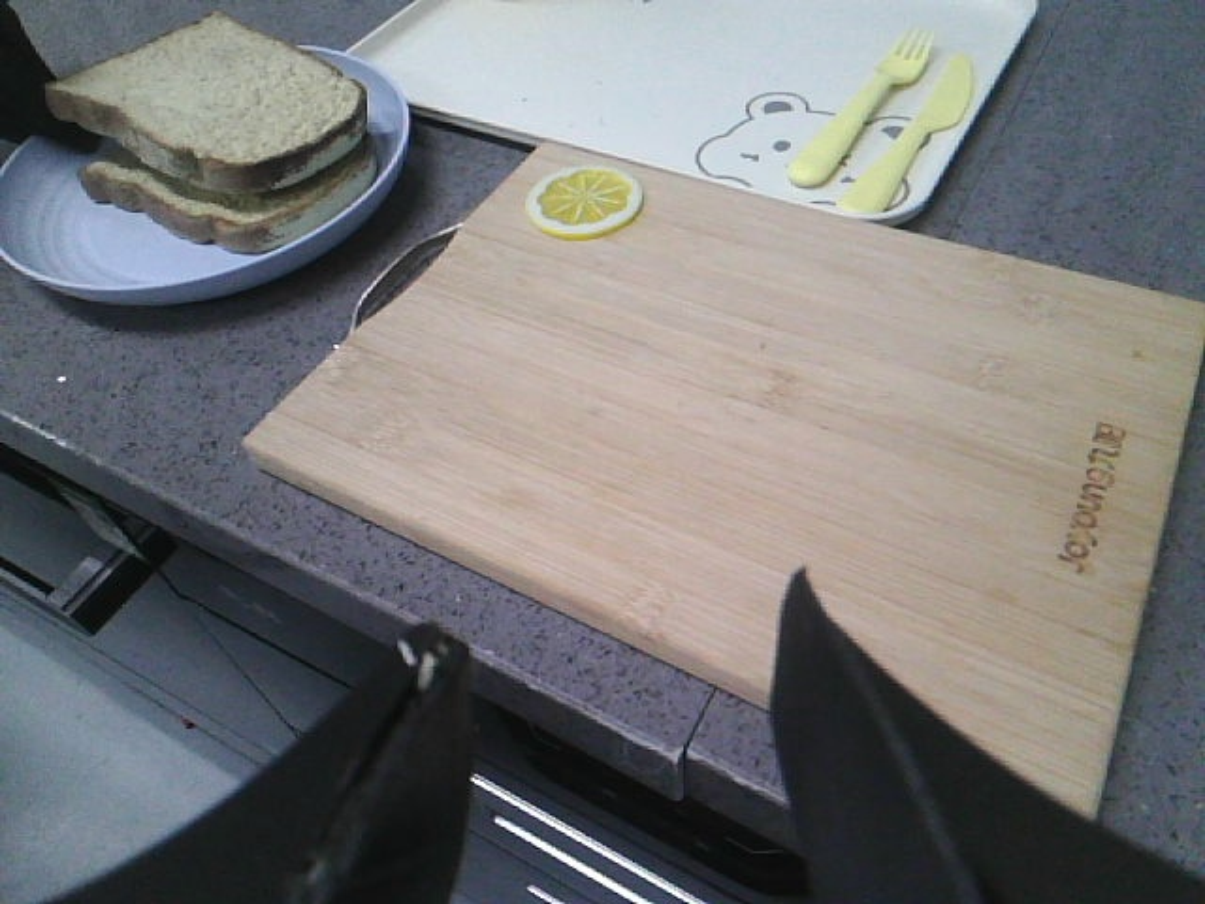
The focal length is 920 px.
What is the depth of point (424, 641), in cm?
10.7
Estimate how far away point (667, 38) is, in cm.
59.8
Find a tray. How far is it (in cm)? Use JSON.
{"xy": [718, 89], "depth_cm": 55.3}
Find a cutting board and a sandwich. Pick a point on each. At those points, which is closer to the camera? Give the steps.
Cutting board: at (701, 403), depth ≈ 37.5 cm
Sandwich: at (236, 130), depth ≈ 46.8 cm
Depths: 37.5 < 46.8
Closer to the camera: cutting board
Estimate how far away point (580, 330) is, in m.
0.41
